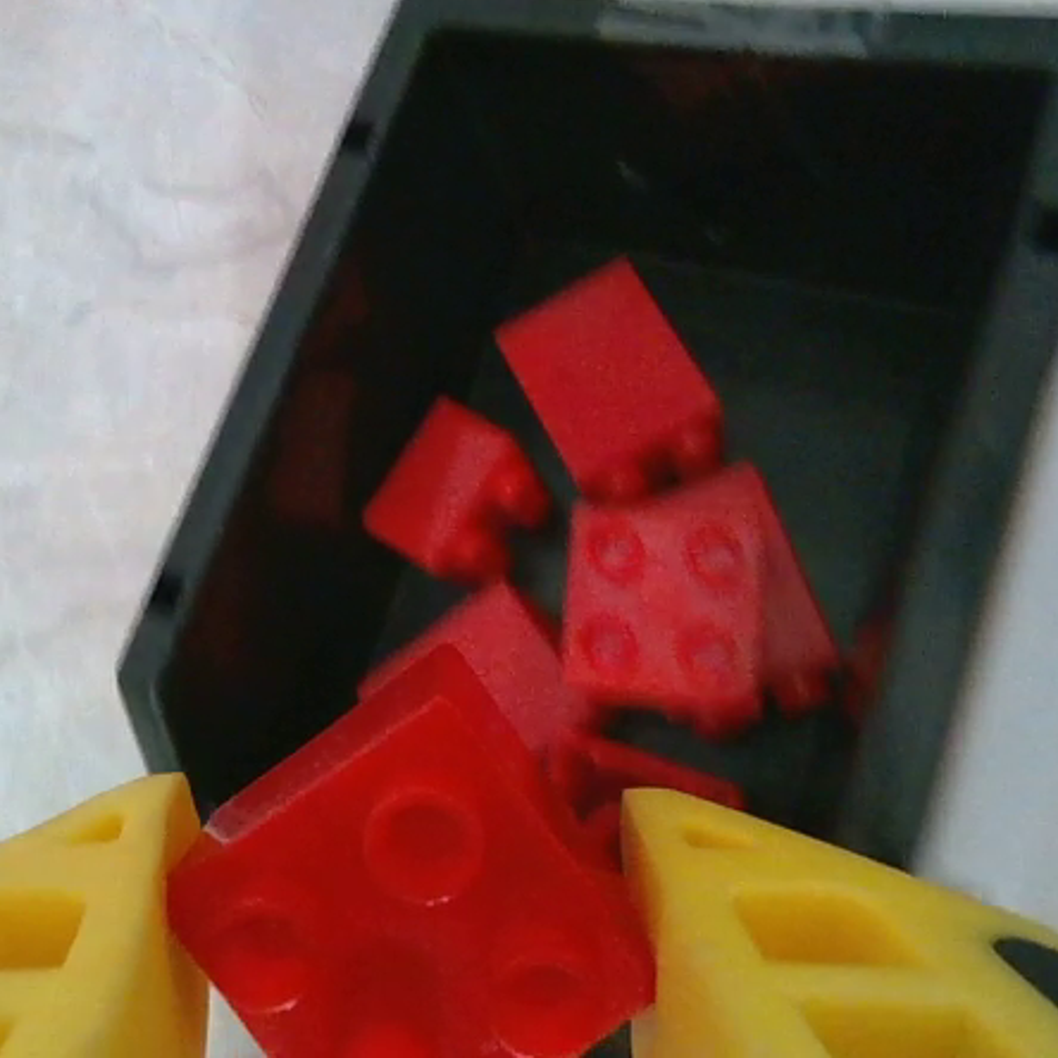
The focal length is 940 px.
Query: right or left: where does the black bin at (x=847, y=194) have to go to get to the red lego at (x=625, y=401)?
(A) right
(B) left
Result: (B)
Query: Please say whether the red lego at (x=625, y=401) is too wide for gripper fingers that open to 0.048 m.
(A) No
(B) Yes
Result: (A)
Query: Within the camera frame, is the red lego at (x=625, y=401) situated up or down from the black bin at (x=847, y=194)?
(A) up
(B) down
Result: (B)
